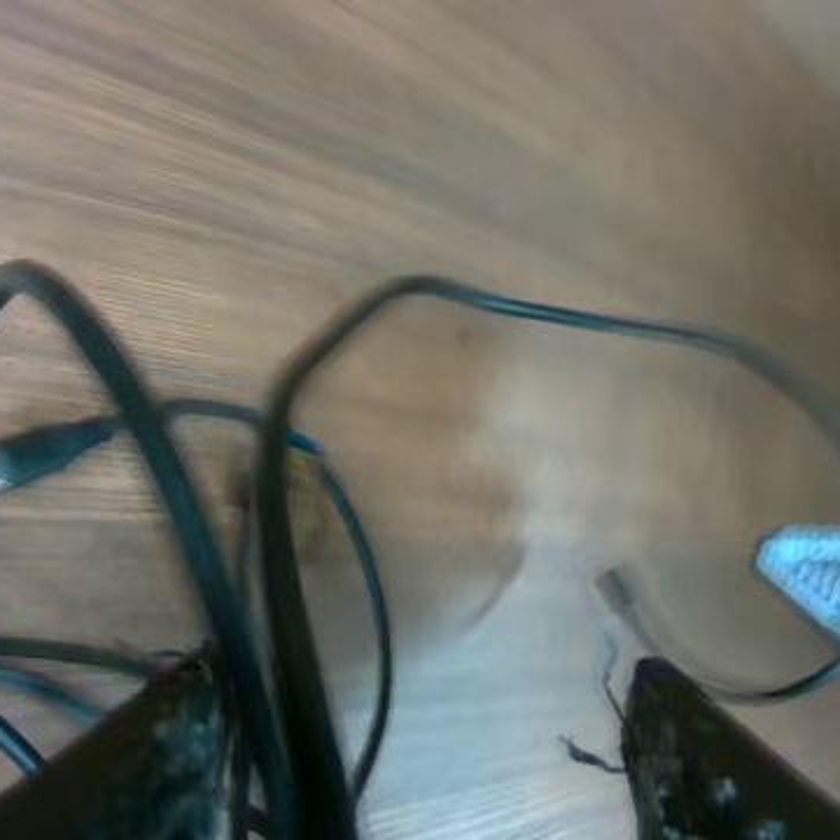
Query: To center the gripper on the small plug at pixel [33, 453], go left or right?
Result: Left.
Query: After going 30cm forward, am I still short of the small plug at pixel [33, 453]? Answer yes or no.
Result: No.
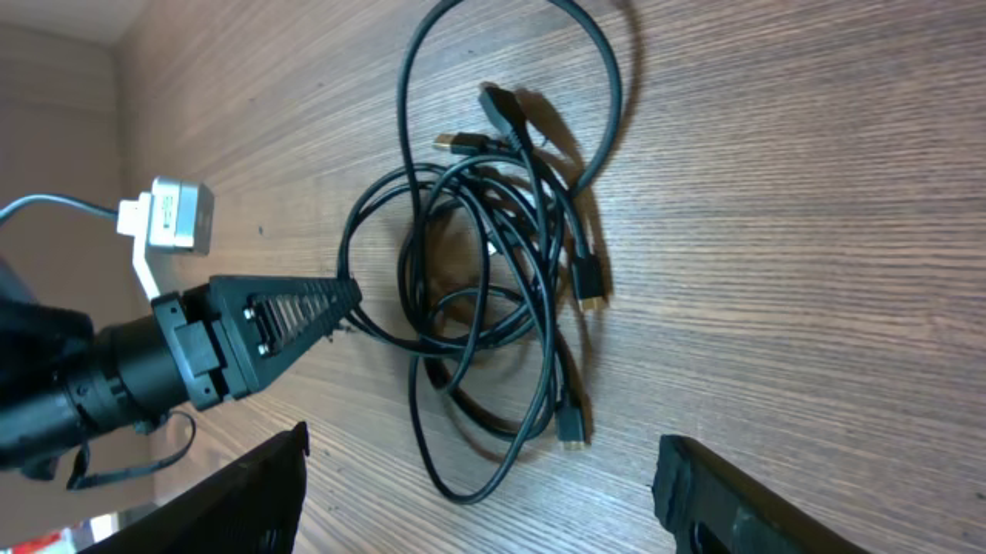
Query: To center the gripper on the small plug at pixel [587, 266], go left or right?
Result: Right.
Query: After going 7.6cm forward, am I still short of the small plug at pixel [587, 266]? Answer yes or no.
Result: Yes.
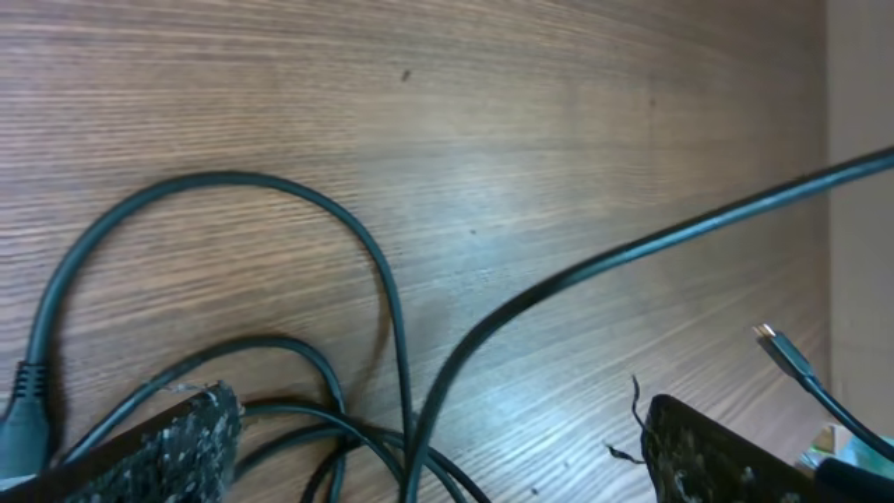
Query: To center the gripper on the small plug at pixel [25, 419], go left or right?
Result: Left.
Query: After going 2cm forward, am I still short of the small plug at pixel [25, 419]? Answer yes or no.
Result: Yes.
